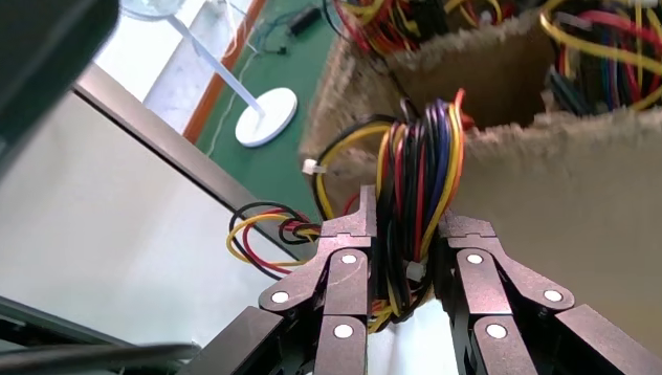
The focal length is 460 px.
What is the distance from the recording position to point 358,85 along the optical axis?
0.217 metres

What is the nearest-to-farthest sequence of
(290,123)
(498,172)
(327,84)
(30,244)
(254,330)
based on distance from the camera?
(254,330) < (498,172) < (327,84) < (30,244) < (290,123)

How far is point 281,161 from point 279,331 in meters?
1.409

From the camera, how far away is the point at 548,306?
0.088 metres

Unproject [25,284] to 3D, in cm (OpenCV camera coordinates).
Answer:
(-24.9, 8.0, 39.2)

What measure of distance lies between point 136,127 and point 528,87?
0.400 m

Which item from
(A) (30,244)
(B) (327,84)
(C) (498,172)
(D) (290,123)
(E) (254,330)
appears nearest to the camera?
(E) (254,330)

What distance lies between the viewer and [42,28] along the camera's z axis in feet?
0.850

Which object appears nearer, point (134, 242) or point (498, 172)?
point (498, 172)

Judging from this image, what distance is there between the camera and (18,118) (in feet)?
0.859

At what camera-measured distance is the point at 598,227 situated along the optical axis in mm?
143

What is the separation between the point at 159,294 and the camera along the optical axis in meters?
0.497

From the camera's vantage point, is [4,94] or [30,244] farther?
[30,244]

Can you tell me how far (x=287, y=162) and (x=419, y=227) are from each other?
1.350 meters

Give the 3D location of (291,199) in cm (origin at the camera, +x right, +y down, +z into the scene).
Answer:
(-11.3, 3.6, 136.4)

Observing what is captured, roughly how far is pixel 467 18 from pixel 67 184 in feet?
1.187

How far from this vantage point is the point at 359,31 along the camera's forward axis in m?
0.203

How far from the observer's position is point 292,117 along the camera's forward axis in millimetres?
1583

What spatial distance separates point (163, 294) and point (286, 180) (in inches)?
36.78

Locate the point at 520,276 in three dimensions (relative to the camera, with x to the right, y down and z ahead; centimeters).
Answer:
(4.3, 2.0, 10.0)

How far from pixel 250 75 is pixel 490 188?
1.881m

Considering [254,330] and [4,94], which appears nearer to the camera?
[254,330]

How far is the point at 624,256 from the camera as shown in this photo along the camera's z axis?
149 mm
